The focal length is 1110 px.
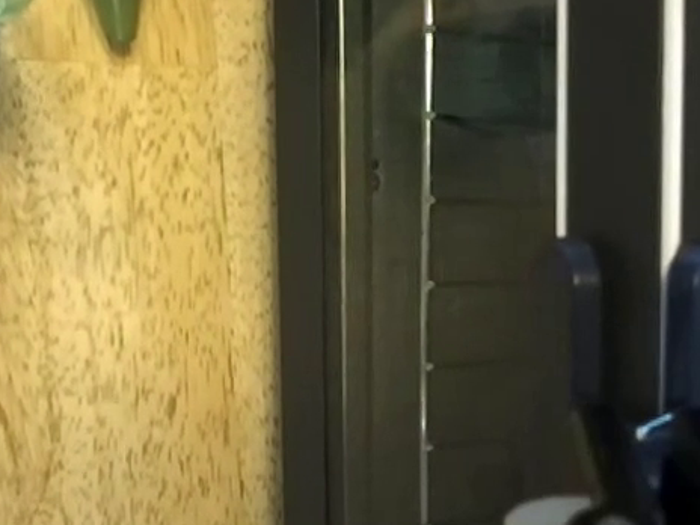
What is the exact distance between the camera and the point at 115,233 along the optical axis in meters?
0.368

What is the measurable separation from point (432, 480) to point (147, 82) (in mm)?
160

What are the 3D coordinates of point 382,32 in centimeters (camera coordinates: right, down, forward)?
(1.0, -6.9, 34.0)

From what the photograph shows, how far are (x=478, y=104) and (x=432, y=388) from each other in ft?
0.269

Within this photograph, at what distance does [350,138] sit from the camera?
347 mm

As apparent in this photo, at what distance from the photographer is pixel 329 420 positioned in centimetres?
34.8

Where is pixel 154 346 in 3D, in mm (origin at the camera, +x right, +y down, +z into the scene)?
(-64, 28, 374)

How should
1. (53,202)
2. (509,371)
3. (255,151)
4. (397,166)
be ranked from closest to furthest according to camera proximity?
(509,371)
(397,166)
(53,202)
(255,151)

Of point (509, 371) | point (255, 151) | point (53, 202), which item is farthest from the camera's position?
point (255, 151)

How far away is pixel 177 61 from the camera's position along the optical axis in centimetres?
37.8

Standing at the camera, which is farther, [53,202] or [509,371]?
[53,202]

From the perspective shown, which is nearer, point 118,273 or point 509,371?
point 509,371

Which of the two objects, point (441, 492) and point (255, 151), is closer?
point (441, 492)

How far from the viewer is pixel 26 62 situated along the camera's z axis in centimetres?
35.6

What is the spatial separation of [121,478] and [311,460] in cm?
6.5

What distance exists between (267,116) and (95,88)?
58mm

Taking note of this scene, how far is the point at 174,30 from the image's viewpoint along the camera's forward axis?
0.377 m

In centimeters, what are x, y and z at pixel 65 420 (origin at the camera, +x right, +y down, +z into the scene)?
(-9.0, 5.1, 36.1)

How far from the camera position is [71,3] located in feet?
1.185

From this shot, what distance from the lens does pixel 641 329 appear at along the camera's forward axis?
185mm

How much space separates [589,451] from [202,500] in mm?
253

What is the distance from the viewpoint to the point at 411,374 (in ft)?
1.064

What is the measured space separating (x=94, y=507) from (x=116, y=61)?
0.144m
